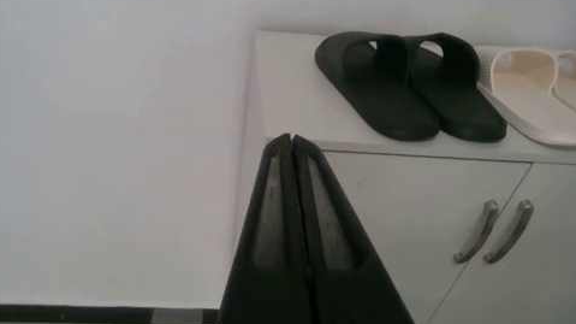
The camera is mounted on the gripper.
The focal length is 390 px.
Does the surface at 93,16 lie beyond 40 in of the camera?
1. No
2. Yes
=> 1. No
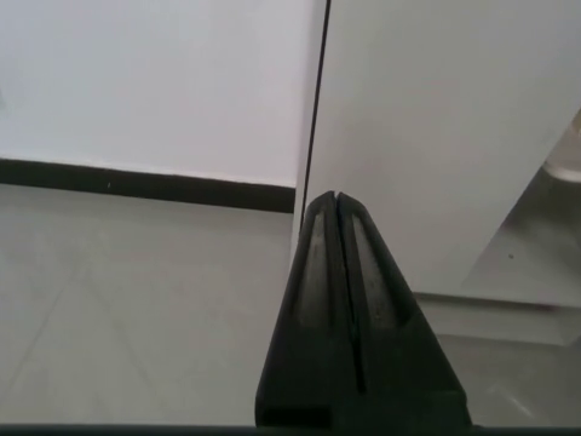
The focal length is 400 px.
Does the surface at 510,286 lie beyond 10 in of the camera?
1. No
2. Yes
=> 2. Yes
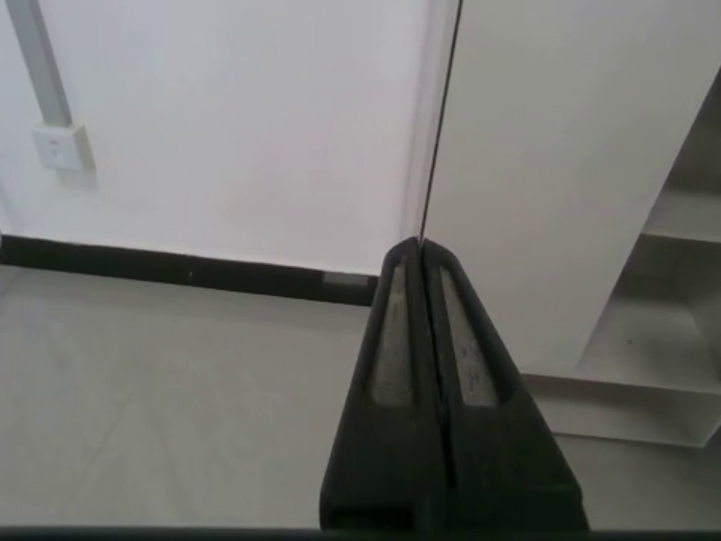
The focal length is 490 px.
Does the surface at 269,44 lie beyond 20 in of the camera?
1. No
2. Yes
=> 2. Yes
